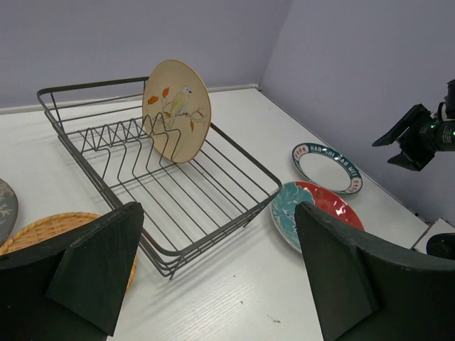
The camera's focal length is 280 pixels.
Measured along the approach axis, the fingertips are short of the grey plate at column 8, row 199 by 15.5 centimeters.
In the photo, the grey plate at column 8, row 199 is found to the left of the gripper.
Measured from the fingertips, the woven orange plate at column 51, row 226 is 37.1 centimeters away.
